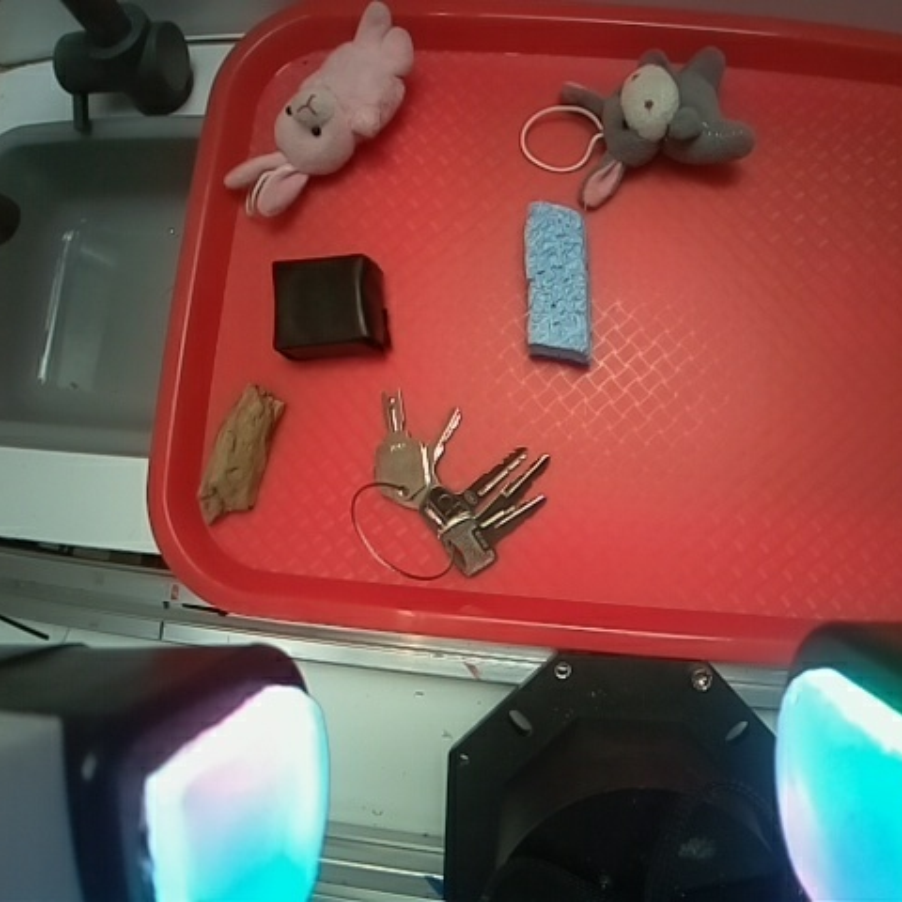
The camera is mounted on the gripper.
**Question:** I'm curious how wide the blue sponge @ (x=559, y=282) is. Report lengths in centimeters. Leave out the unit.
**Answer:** 3.0

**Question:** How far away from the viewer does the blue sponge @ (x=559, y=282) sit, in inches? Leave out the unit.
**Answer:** 11.7

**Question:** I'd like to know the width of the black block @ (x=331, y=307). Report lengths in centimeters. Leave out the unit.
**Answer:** 5.3

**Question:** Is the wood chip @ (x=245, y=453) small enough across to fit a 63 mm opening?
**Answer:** yes

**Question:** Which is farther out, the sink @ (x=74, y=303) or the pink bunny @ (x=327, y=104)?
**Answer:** sink

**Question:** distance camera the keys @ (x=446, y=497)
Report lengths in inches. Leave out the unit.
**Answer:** 11.8

